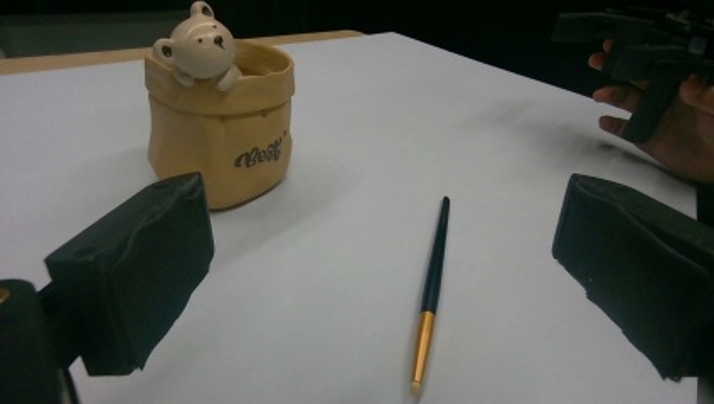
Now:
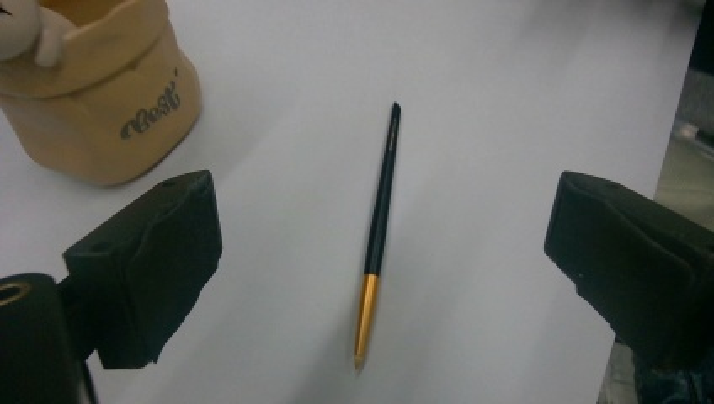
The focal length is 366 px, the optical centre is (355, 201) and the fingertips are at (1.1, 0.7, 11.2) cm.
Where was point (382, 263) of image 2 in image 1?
[438, 304]
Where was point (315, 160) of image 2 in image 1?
[376, 224]
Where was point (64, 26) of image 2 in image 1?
[239, 73]
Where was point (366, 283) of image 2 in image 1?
[423, 319]
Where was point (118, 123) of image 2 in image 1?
[237, 152]
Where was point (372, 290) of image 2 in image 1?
[430, 325]
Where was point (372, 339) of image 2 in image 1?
[430, 368]
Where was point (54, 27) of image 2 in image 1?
[234, 71]
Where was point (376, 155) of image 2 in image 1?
[429, 229]
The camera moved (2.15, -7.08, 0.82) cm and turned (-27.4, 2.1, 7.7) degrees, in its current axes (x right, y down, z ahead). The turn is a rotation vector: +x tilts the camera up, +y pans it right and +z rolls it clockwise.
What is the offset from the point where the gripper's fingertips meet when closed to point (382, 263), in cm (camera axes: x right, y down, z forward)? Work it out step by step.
Match in image 1: (438, 304)
Lens distortion: small
With the camera's turn undone = (438, 304) rotated by (27.4, -2.1, -7.7) degrees = (424, 115)
Disparity in y = 115 - 263 = -148 px
Pixels from centre = 115 - 201 = -86 px
Depth = (focal length × move down - pixels from centre × move ahead) / disparity = (366 × (-7.08) - (-86) × 0.82) / (-148) = (-2591.28 - (-70.52)) / (-148) = -2520.76 / (-148) = 17.0 cm
Right of the camera = (x - centre x) × depth / focal length = (382 - 355) × 17.0 / 366 = 1.3 cm
Down from the camera = (y - centre y) × depth / focal length = (263 - 201) × 17.0 / 366 = 2.9 cm
From the fingertips = (right, down, depth) - fingertips = (1.3, 2.9, 17.0) - (1.1, 0.7, 11.2) = (0.2, 2.2, 5.8) cm
Is that point where the fingertips would close? no
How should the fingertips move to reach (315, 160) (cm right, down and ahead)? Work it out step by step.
Match in image 1: (376, 224)
Lens distortion: small
With the camera's turn undone = (376, 224) rotated by (27.4, -2.1, -7.7) degrees = (354, 38)
Disparity in y = 38 - 160 = -122 px
Pixels from centre = 38 - 201 = -163 px
Depth = (focal length × move down - pixels from centre × move ahead) / disparity = (366 × (-7.08) - (-163) × 0.82) / (-122) = (-2591.28 - (-133.66)) / (-122) = -2457.62 / (-122) = 20.1 cm
Right of the camera = (x - centre x) × depth / focal length = (315 - 355) × 20.1 / 366 = -2.2 cm
Down from the camera = (y - centre y) × depth / focal length = (160 - 201) × 20.1 / 366 = -2.3 cm
From the fingertips = (right, down, depth) - fingertips = (-2.2, -2.3, 20.1) - (1.1, 0.7, 11.2) = (-3.3, -3.0, 8.9) cm
Is that point where the fingertips would close? no
